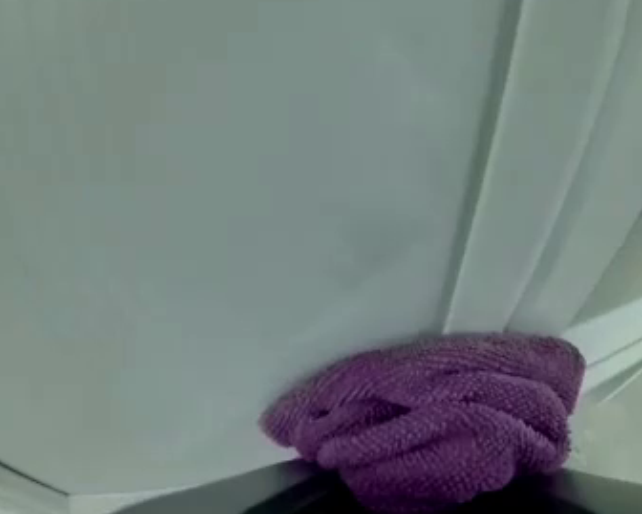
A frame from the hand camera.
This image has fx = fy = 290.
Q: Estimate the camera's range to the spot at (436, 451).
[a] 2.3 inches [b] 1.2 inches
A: a
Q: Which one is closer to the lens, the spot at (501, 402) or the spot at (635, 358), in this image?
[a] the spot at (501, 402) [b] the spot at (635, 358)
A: a
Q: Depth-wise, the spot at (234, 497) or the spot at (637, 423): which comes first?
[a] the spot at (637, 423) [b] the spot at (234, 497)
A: b
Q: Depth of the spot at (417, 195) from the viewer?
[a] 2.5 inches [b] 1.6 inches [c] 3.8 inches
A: a
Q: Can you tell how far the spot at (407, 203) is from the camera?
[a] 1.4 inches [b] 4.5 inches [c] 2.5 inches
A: c
